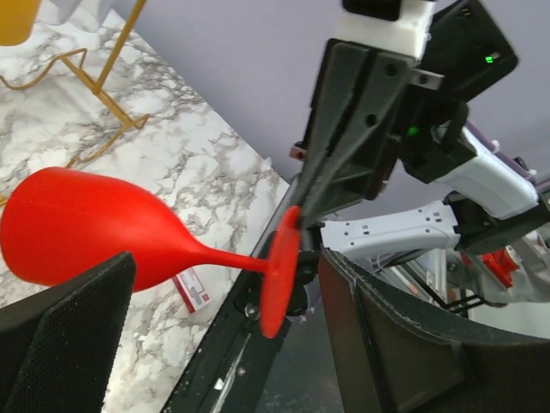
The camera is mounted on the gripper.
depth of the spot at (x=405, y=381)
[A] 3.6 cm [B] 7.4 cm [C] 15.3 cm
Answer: B
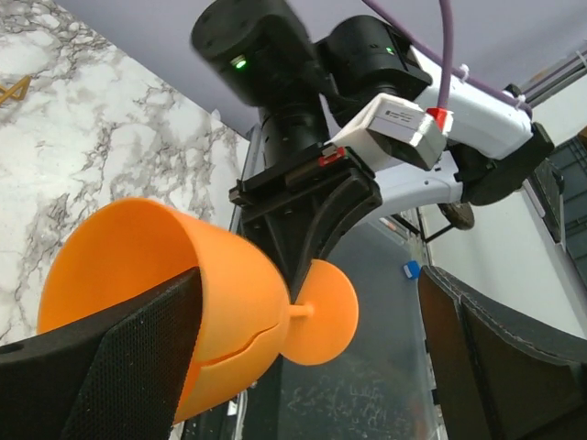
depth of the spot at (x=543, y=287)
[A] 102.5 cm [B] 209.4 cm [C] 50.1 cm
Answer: B
